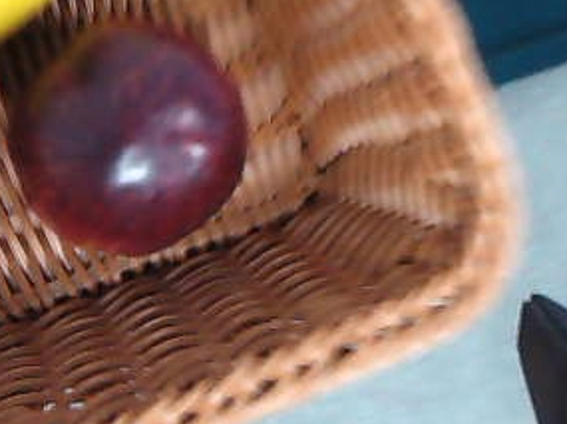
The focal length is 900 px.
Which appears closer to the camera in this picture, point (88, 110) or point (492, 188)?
point (88, 110)

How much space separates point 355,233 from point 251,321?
0.04m

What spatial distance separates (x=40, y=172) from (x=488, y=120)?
0.11m

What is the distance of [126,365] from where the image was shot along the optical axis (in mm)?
229

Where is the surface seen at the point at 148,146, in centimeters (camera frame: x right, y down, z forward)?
(-3.1, -1.5, 20.5)

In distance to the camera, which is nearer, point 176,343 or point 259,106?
point 176,343

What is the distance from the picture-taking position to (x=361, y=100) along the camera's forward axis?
0.851ft

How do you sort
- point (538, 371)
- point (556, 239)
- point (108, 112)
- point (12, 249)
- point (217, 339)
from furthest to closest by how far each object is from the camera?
point (556, 239) → point (12, 249) → point (217, 339) → point (108, 112) → point (538, 371)

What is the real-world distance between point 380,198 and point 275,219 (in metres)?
0.04

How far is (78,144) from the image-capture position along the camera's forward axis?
208 mm

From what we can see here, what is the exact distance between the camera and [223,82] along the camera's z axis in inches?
8.48

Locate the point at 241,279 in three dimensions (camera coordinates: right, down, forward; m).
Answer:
(-0.012, 0.019, 0.254)

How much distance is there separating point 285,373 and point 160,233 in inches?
1.73

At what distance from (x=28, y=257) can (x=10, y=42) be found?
0.06m

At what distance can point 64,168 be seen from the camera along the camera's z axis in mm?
210

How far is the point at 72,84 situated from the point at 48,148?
17mm

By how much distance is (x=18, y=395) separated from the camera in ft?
0.74

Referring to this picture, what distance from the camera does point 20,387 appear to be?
22.9cm

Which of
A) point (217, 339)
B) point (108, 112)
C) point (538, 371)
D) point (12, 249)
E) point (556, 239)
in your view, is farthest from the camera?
point (556, 239)

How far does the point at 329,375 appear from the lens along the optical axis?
22.1 centimetres

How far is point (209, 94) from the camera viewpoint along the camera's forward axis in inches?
8.28

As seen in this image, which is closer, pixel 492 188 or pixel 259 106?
pixel 492 188

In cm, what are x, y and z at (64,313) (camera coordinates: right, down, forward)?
(-6.2, 2.9, 25.8)
